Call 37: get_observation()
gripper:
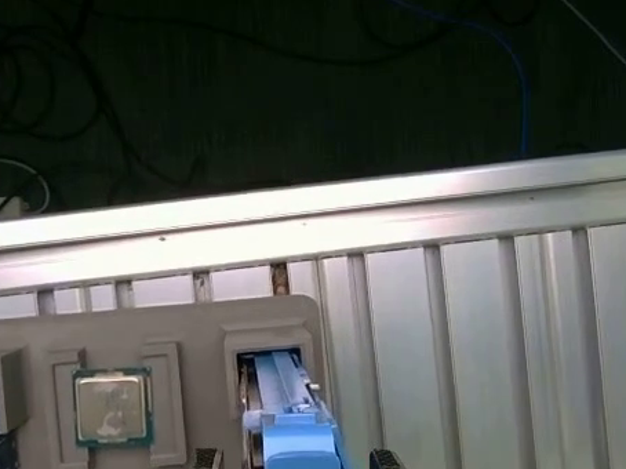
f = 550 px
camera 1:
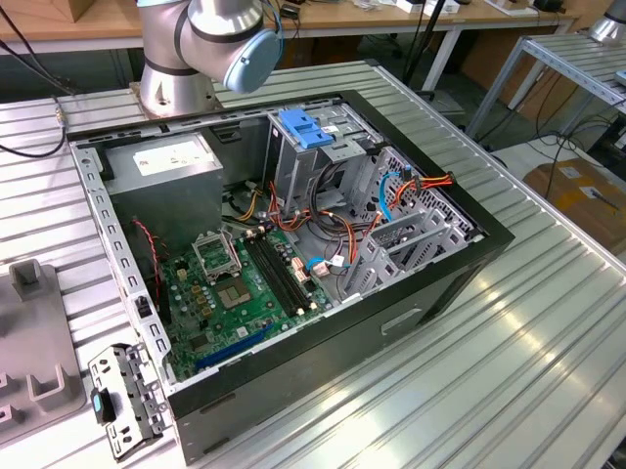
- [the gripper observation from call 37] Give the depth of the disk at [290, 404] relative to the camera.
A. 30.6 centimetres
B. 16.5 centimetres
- B
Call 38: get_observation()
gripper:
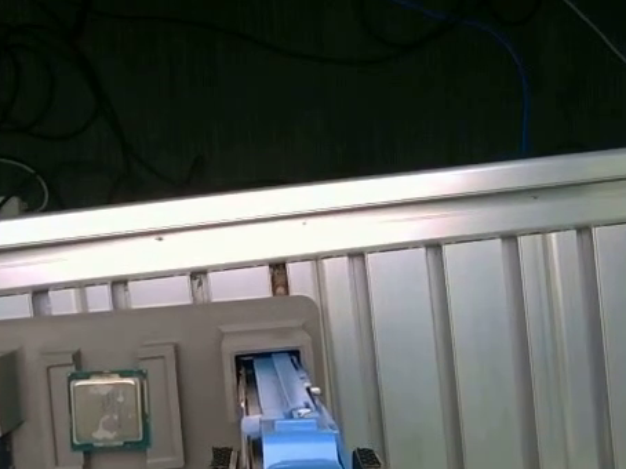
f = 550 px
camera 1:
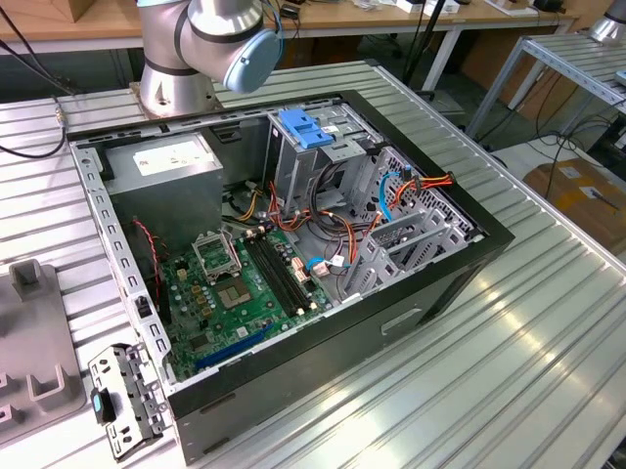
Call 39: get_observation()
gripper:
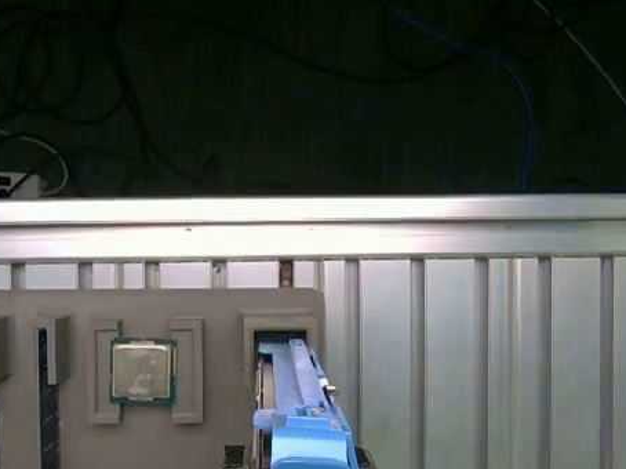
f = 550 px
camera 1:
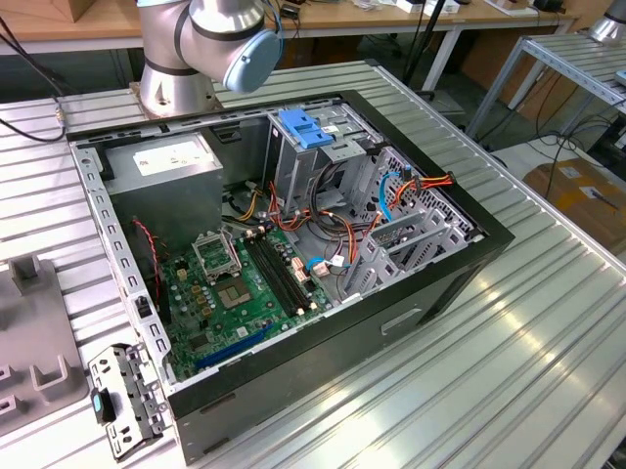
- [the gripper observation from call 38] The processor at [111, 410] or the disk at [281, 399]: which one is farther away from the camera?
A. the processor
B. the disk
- A
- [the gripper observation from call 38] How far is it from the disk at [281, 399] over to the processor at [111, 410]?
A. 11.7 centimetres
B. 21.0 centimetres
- A
